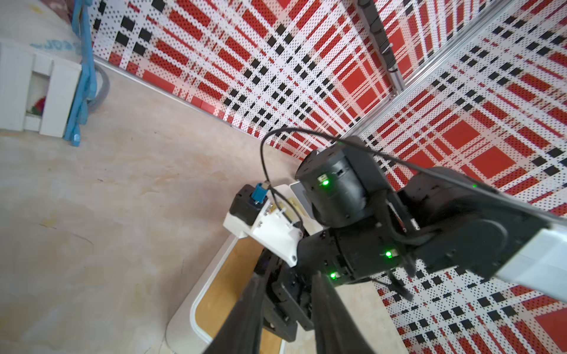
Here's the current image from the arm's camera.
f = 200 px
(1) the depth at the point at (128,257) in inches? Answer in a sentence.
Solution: I'd say 9.4 inches.
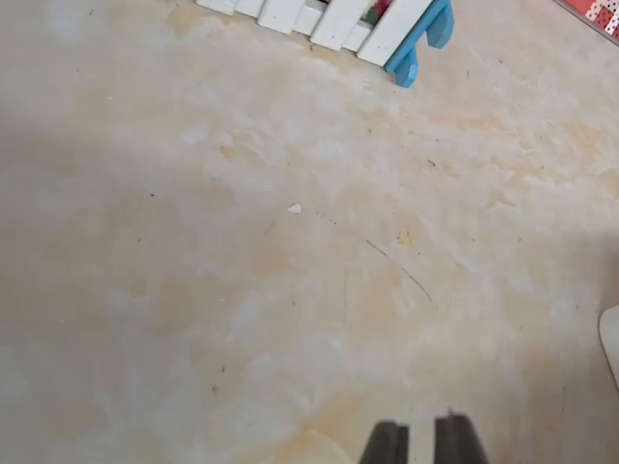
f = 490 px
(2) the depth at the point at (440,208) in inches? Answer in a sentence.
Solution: I'd say 11.5 inches.
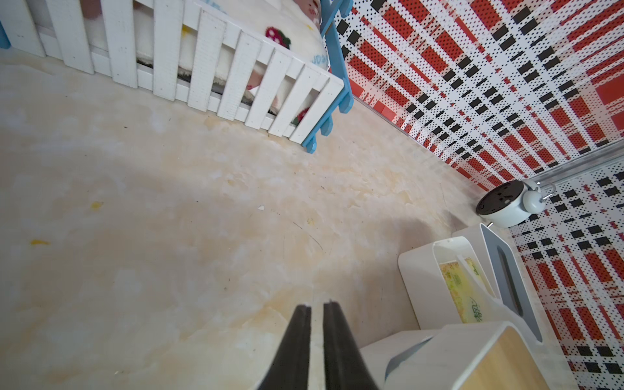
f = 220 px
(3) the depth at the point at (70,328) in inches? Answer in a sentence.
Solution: I'd say 5.4 inches.
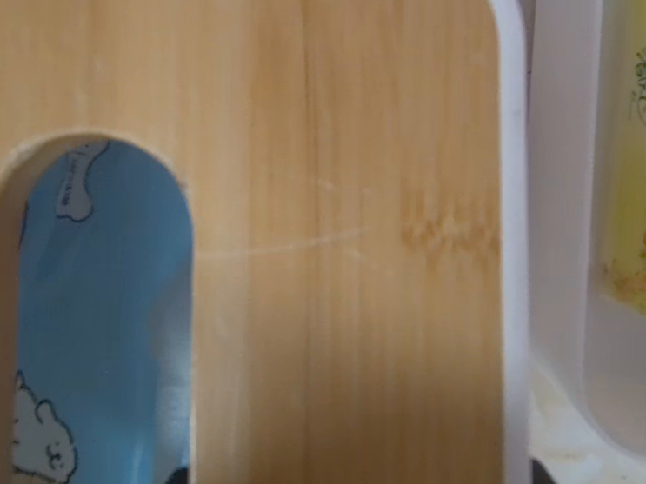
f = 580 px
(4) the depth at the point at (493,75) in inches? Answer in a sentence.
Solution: I'd say 3.1 inches.
